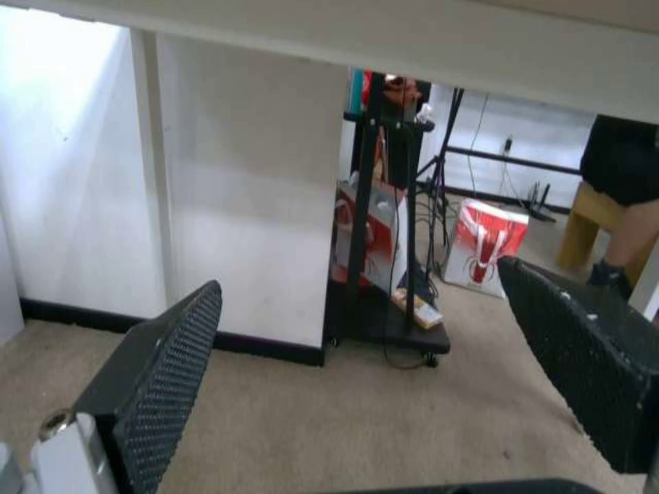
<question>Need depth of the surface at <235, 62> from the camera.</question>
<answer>approximately 76.9 centimeters</answer>
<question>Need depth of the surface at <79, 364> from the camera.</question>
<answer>approximately 89.5 centimeters</answer>
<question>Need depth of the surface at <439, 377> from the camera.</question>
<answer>approximately 106.1 centimeters</answer>
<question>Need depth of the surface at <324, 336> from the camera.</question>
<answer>approximately 100.8 centimeters</answer>
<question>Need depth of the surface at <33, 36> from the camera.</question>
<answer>approximately 76.8 centimeters</answer>
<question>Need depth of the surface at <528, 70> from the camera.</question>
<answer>approximately 23.8 centimeters</answer>
